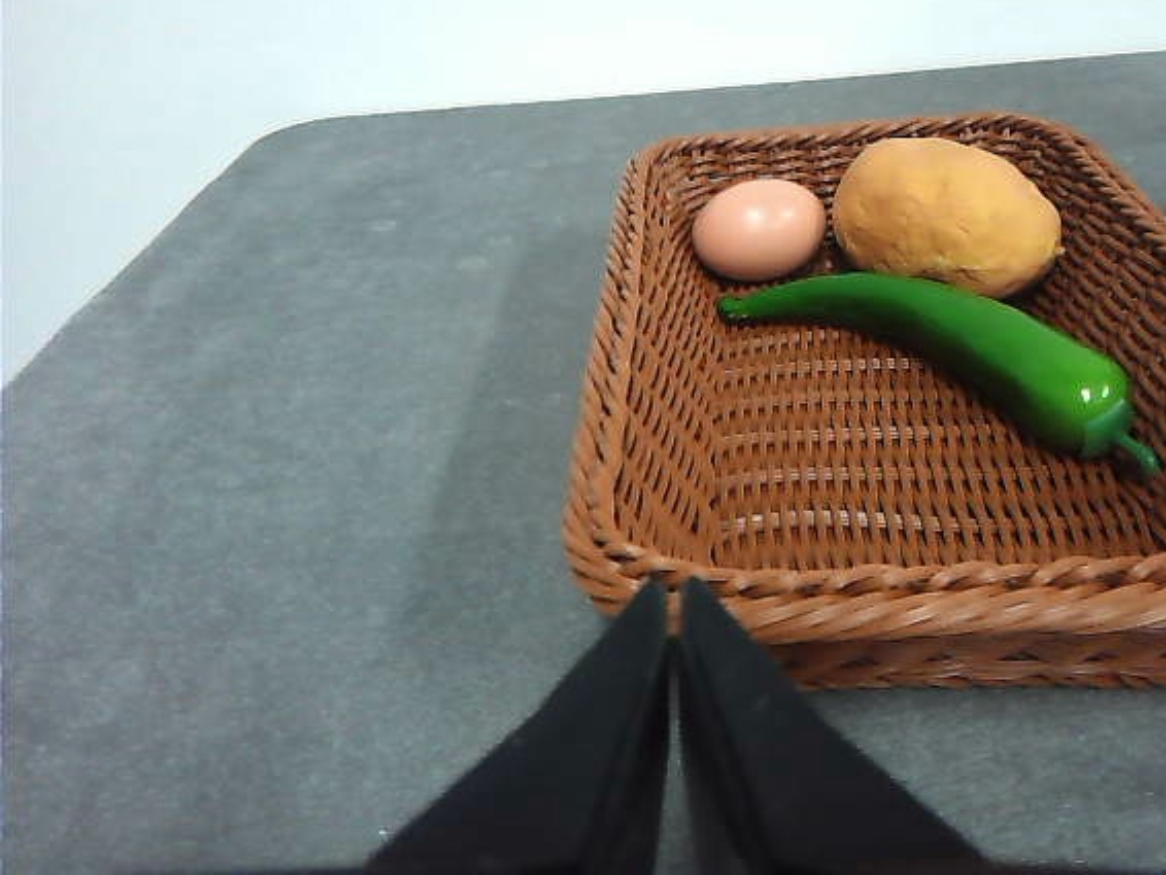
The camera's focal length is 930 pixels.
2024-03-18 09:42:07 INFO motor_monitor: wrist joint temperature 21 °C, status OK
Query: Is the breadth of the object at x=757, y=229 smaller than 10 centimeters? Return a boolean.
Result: True
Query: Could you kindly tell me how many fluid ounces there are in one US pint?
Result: There are 16 US fluid ounces in one US pint.
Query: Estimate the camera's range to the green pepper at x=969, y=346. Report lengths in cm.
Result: 31.8
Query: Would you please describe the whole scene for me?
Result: A brown woven basket sits on a grey surface, holding what look like an egg, a potato and a long green pepper. The dark tips of a gripper reach in from the bottom of the picture, and the background is plain and pale.
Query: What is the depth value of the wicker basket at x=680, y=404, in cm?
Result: 31.1
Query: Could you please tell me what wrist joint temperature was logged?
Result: The logged wrist joint temperature was 21 °C.
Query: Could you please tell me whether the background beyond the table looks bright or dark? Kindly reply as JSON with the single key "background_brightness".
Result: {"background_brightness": "bright"}
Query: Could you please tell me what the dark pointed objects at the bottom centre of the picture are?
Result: They appear to be the two fingers of a gripper.
